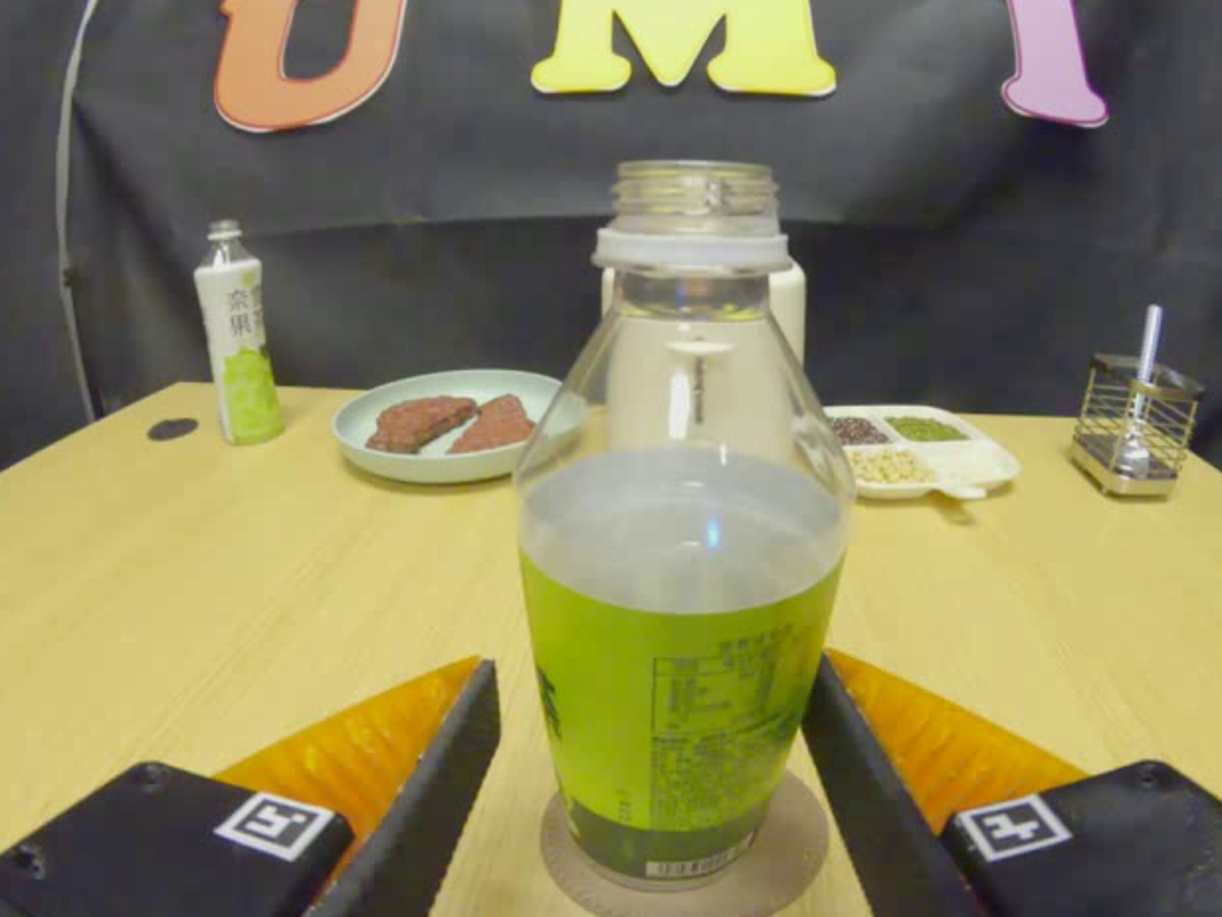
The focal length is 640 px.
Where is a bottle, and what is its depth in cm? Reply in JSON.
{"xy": [684, 480], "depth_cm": 10.2}
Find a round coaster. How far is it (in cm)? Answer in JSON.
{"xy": [763, 882], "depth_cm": 13.5}
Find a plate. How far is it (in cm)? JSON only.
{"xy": [428, 466], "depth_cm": 38.8}
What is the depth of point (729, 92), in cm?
58.4
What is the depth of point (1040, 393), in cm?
67.7
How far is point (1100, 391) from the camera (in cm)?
41.8
